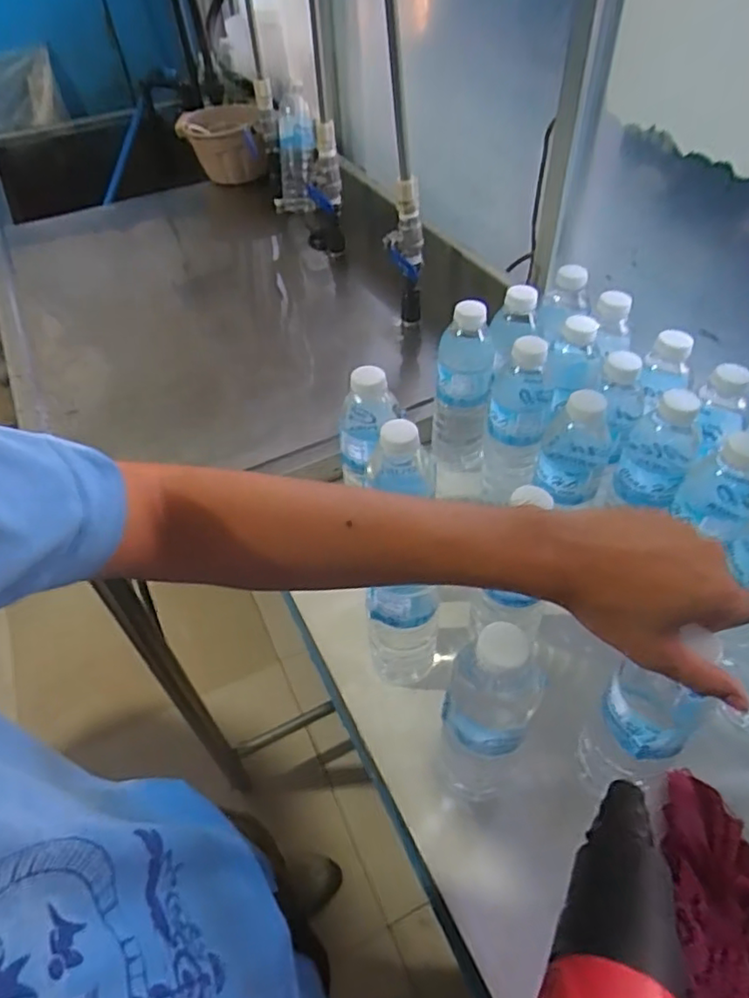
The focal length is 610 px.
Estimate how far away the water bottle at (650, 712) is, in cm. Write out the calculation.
Opposite edges: (692, 632), (601, 794)
True size ≈ 13.4 cm
Size in pixels = √((692 − 601)² + (794 − 632)²) = 186 px
Depth = focal length × true size ÷ size in pixels = 610 × 13.4 ÷ 186 = 43.9 cm
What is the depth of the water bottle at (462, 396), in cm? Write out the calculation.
Opposite edges: (471, 300), (457, 472)
True size ≈ 19.7 cm
Size in pixels = √((471 − 457)² + (472 − 300)²) = 173 px
Depth = focal length × true size ÷ size in pixels = 610 × 19.7 ÷ 173 = 69.5 cm
